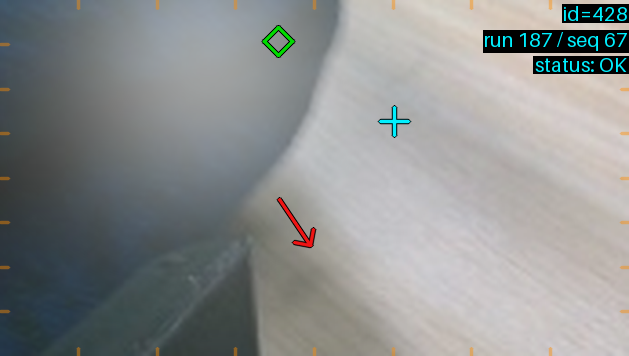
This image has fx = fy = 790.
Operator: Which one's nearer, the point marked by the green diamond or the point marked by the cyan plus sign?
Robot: The point marked by the green diamond
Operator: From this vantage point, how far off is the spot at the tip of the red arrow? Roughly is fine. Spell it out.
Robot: Twelve centimetres
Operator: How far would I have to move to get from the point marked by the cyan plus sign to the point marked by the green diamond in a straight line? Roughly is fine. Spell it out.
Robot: Three centimetres
